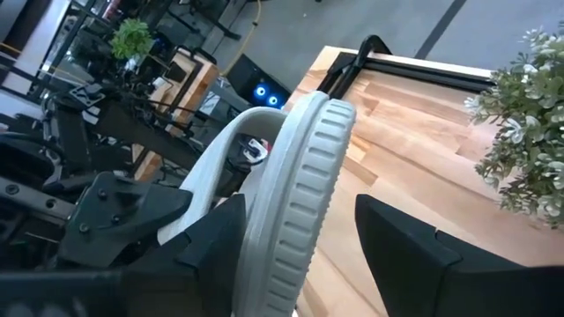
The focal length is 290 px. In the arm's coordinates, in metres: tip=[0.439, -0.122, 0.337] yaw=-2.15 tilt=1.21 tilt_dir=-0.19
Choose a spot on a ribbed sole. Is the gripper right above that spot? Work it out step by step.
Ribbed sole: pixel (300, 211)
Where the gripper would land: (308, 205)
Offset right in the picture: about 0.004 m
Offset up in the picture: about -0.007 m
Picture right, in the arm's axes = (cos(yaw), sin(yaw)) = (cos(-2.15), sin(-2.15)) = (-0.547, -0.837)
Picture up, in the arm's axes = (-sin(yaw), cos(yaw)) = (0.837, -0.547)
Move = offset right * picture right + offset up * picture up = 0.004 * (-0.547, -0.837) + (-0.007) * (0.837, -0.547) = (-0.008, 0.000) m
Goal = tip + move = (0.439, -0.122) + (-0.008, 0.000) = (0.431, -0.122) m
Length of the move = sqrt((-0.008)^2 + 0.000^2) = 0.008 m
Lined up (within 0.02 m)? 0.008 < 0.02, so yes
